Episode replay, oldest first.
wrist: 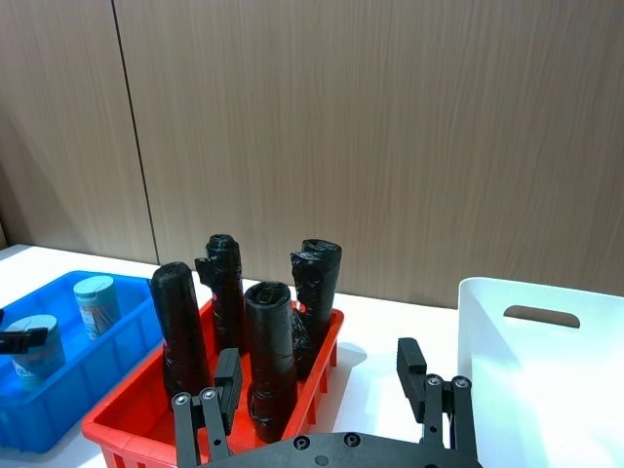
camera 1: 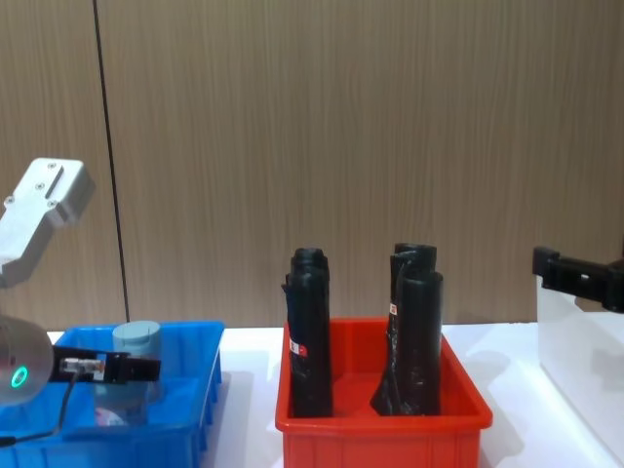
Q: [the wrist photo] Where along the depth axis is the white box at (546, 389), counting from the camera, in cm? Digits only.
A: 43.8
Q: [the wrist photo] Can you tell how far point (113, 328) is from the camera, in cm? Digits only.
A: 44.6
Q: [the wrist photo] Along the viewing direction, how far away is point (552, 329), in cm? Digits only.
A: 44.3
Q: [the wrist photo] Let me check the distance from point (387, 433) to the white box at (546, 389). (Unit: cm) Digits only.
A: 19.9
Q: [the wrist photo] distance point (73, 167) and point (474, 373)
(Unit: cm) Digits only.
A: 77.4
